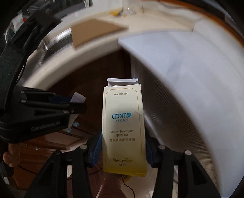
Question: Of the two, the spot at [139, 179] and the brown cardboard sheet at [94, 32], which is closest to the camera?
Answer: The brown cardboard sheet at [94, 32].

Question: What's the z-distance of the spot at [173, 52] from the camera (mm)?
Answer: 142 mm.

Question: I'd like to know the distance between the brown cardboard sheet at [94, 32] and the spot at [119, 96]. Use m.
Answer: 0.252 m.

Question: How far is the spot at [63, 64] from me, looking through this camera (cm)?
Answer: 17.3 cm.

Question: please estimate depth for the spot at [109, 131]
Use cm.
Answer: 10.0 cm.

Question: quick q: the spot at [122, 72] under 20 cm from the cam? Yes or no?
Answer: No.

